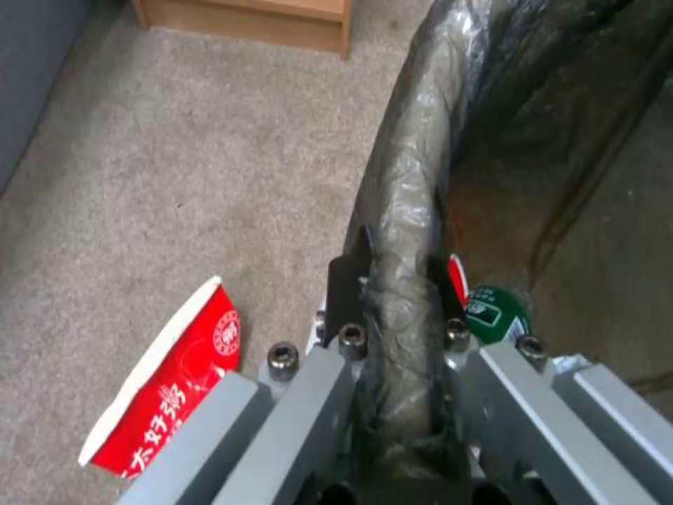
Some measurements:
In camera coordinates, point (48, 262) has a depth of 43.8 cm.
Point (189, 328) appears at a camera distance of 34.0 cm.
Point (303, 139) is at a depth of 56.7 cm.
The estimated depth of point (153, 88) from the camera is 58.7 cm.
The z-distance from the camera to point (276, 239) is 48.4 cm.
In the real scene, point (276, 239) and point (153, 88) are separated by 32.2 cm, point to point.
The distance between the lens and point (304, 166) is 54.3 cm.
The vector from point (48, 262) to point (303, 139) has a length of 37.2 cm.
